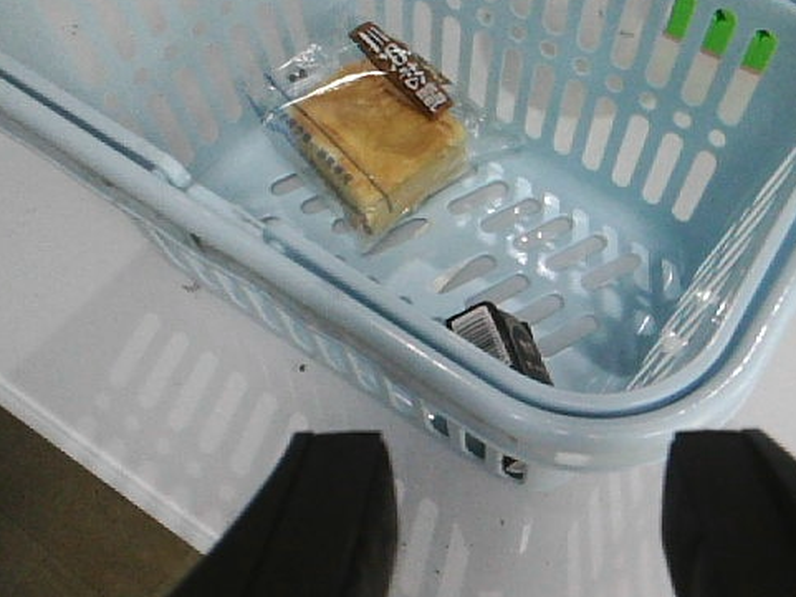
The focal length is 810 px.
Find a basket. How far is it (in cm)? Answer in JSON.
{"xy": [697, 73], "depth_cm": 36.9}
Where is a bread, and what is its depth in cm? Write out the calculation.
Location: (384, 156)
Opposite edges: (336, 76), (425, 198)
Size in pixels = sqrt((425 - 336)**2 + (198 - 76)**2) = 151 px
True size ~ 7.9 cm
Distance = focal length * true size / size in pixels = 810 * 7.9 / 151 = 42.4 cm
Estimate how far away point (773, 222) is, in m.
0.254
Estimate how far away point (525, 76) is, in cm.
43.1
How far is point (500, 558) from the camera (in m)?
0.377
